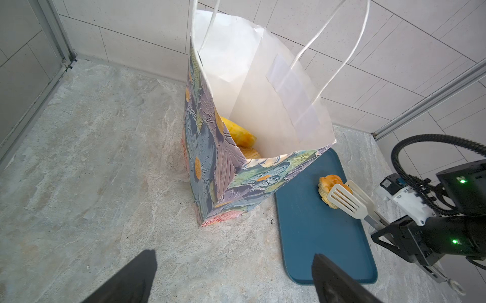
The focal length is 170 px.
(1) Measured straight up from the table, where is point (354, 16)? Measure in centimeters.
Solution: Its height is 29.6 cm.
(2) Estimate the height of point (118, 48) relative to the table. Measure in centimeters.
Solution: Its height is 3.2 cm.
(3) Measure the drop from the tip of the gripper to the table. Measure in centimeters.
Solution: The tips are 27.1 cm up.
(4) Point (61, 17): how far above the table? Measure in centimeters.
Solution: It's 6.4 cm up.
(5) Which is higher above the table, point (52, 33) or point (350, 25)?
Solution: Point (350, 25) is higher.
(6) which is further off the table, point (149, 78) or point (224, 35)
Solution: Point (224, 35) is higher.
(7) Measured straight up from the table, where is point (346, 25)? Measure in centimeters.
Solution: It's 27.4 cm up.
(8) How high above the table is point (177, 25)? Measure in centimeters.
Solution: Its height is 13.4 cm.
